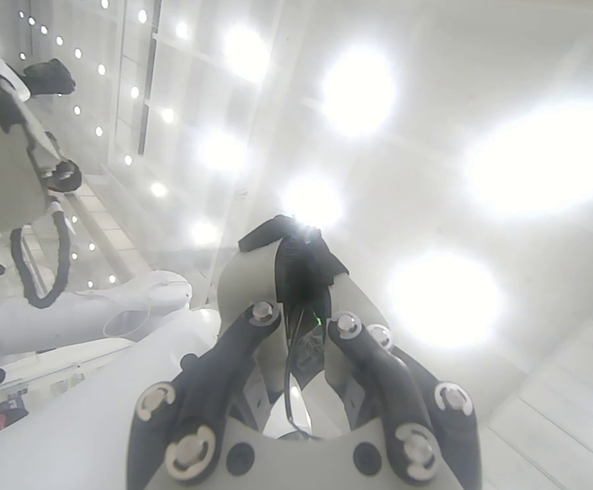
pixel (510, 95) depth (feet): 7
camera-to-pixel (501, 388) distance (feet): 8
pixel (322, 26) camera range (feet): 9
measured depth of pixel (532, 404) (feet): 7
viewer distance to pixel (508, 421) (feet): 7
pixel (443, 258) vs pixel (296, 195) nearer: pixel (443, 258)
